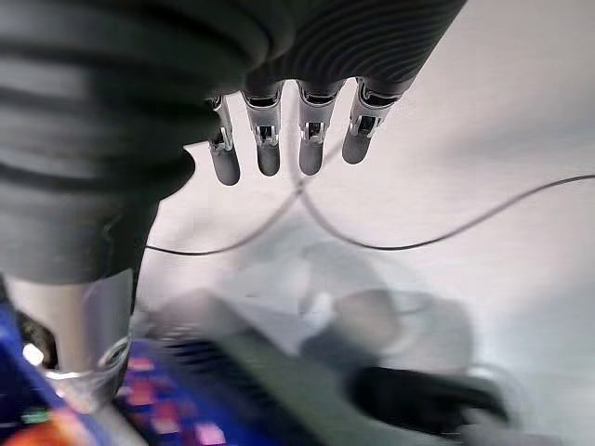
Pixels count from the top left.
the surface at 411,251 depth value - 50 centimeters.
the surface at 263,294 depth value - 55 centimeters.
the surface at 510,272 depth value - 45 centimeters.
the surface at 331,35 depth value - 7 centimeters.
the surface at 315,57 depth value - 8 centimeters.
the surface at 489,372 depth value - 43 centimeters.
